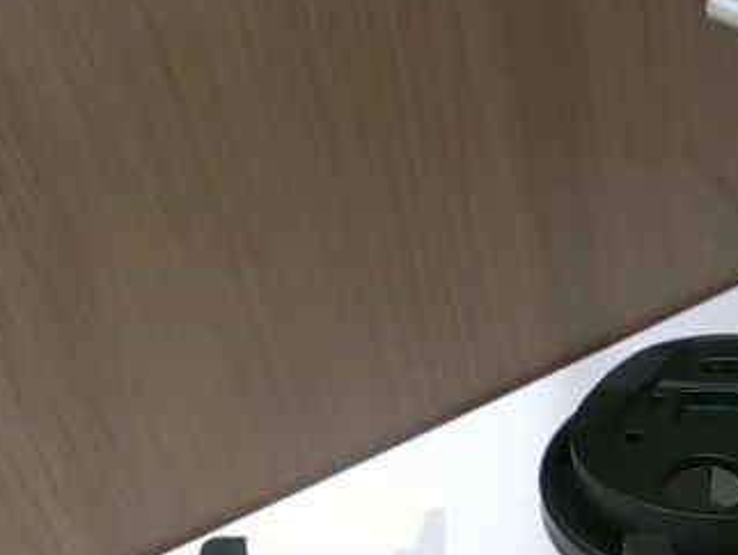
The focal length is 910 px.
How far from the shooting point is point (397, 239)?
39.7cm

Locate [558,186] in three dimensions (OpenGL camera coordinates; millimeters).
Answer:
(88, 41, -425)

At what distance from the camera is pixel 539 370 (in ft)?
1.485

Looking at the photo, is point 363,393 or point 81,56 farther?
point 363,393

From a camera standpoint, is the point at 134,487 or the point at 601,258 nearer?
the point at 134,487

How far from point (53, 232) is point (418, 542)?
0.183 metres

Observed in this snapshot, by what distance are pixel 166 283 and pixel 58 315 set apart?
42 millimetres

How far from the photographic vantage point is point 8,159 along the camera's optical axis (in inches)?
12.74

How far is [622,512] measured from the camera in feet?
0.629

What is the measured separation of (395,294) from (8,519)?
18.6 cm

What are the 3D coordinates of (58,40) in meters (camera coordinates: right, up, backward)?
(-0.105, 0.080, -0.321)

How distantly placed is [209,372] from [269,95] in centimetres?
11.4

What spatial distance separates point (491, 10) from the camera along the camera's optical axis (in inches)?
15.19

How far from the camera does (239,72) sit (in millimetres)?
349

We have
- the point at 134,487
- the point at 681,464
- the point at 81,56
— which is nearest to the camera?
the point at 681,464

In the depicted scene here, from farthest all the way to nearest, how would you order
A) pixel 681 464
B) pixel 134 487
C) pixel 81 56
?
pixel 134 487
pixel 81 56
pixel 681 464

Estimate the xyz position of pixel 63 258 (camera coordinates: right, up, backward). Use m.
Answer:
(-0.113, 0.007, -0.340)

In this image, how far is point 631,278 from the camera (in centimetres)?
46.0

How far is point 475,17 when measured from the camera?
0.383m

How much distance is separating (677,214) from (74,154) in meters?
0.292

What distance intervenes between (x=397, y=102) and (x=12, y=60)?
0.478 ft

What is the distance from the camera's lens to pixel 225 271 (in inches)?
14.49
